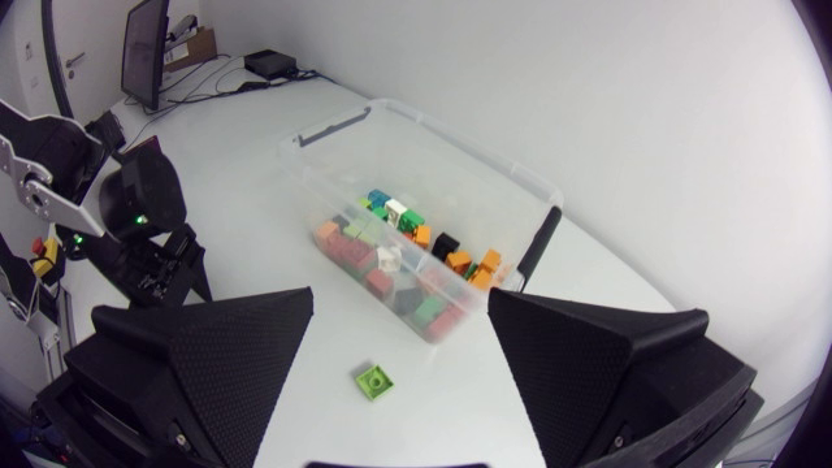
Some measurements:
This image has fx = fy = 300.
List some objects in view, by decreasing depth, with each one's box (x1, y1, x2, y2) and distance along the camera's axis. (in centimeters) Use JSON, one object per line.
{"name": "brown cardboard box", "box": [164, 29, 217, 72], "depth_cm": 147.3}
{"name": "clear plastic storage box", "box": [280, 99, 562, 343], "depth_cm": 44.6}
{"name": "green toy block", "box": [399, 209, 425, 233], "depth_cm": 44.3}
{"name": "orange toy block", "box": [413, 225, 430, 248], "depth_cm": 41.8}
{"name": "orange toy block", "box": [446, 251, 472, 274], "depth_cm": 39.6}
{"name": "orange toy block", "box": [478, 250, 502, 274], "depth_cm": 37.3}
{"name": "red toy block", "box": [320, 233, 350, 263], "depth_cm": 35.8}
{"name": "orange toy block", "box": [315, 221, 339, 246], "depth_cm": 35.6}
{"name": "orange toy block", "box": [468, 269, 493, 291], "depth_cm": 35.2}
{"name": "red toy block", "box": [365, 268, 394, 300], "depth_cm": 33.7}
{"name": "green toy block", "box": [355, 365, 394, 402], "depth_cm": 29.8}
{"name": "red toy block", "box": [426, 309, 458, 342], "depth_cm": 29.7}
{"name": "green toy block", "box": [412, 295, 446, 329], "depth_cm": 27.2}

